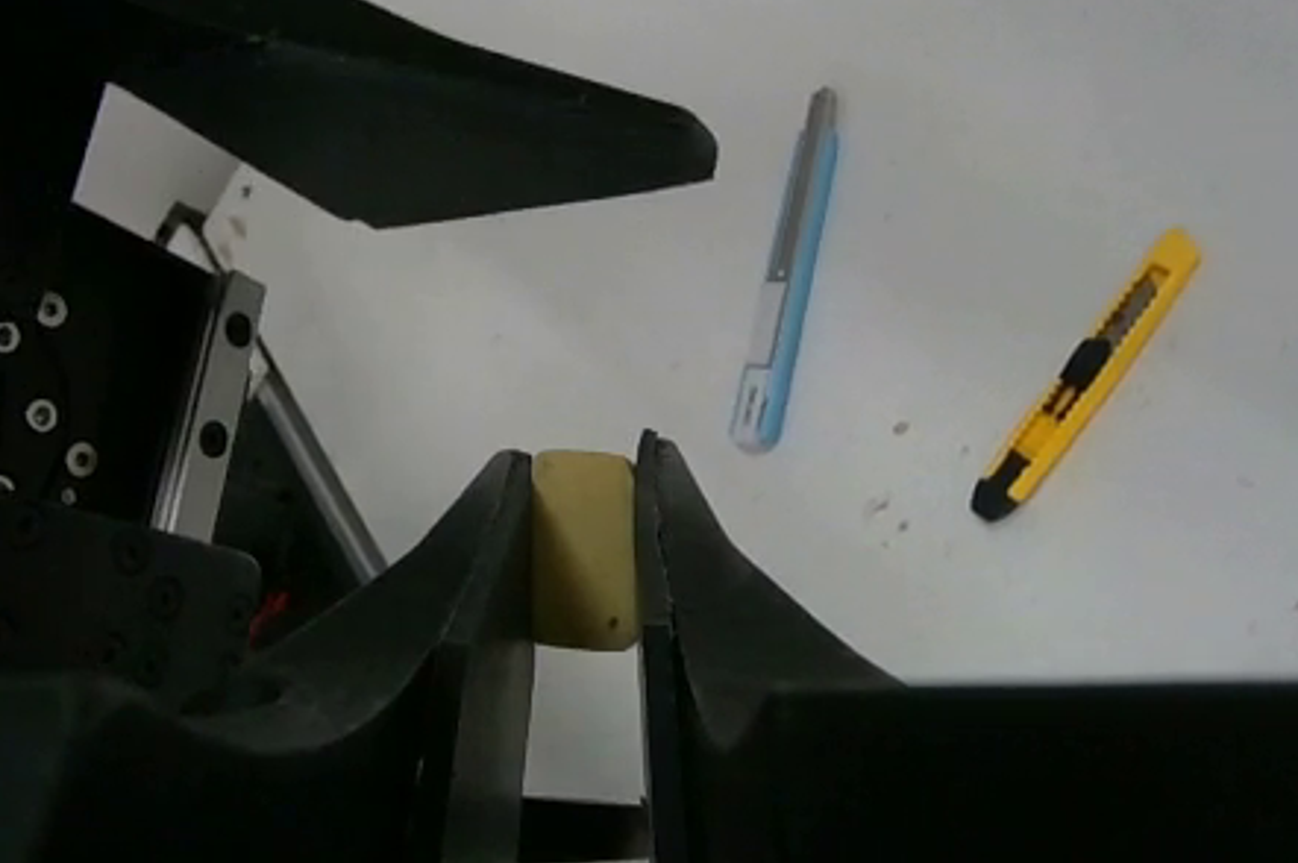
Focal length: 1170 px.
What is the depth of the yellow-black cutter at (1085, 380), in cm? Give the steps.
Actual span ≈ 10.2 cm
Endpoints: (984, 519), (1189, 240)
Span in the image = sqrt((1189 - 984)^2 + (519 - 240)^2) = 346 px
Depth = focal length * actual span / span in the image = 1170 * 10.2 / 346 = 34.5 cm
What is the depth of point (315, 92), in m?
0.172
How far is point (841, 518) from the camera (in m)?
0.392
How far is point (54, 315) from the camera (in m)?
0.181
